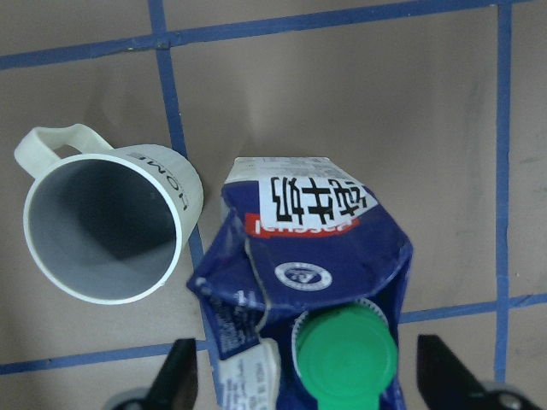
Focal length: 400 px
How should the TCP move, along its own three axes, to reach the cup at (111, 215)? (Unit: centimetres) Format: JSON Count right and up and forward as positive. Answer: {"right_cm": -13.4, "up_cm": 3.5, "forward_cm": 13.9}
